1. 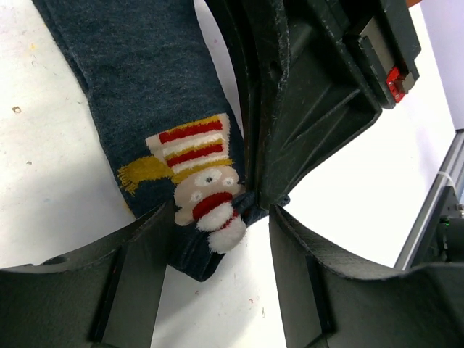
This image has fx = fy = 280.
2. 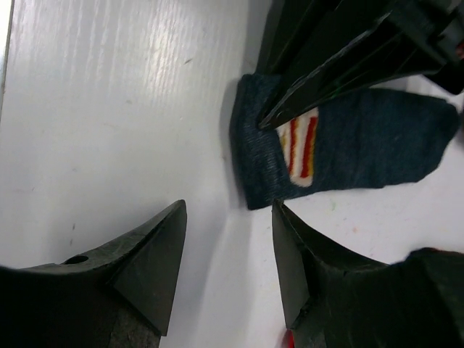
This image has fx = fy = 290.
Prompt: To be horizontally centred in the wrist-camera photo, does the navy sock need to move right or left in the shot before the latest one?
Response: right

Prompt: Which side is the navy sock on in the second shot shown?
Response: right

